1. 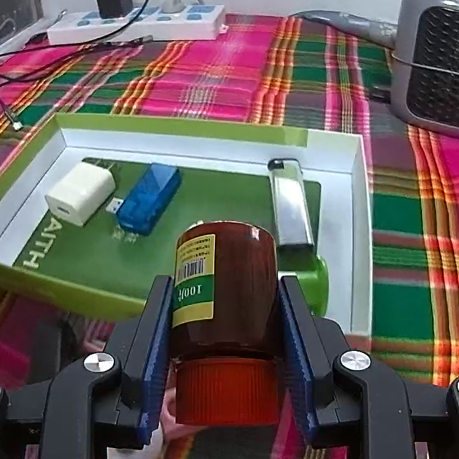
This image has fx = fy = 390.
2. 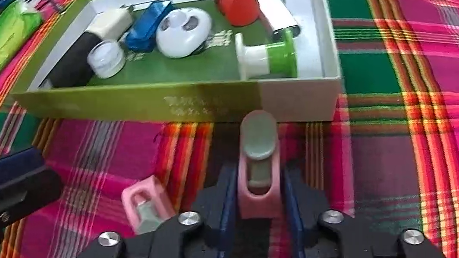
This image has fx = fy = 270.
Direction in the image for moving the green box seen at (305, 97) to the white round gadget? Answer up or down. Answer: up
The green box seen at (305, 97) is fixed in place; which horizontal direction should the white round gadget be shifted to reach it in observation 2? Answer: right
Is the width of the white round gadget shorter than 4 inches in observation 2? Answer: yes
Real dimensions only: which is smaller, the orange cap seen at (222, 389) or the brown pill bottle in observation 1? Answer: the orange cap
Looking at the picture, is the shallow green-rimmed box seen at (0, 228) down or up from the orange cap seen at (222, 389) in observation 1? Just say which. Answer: up
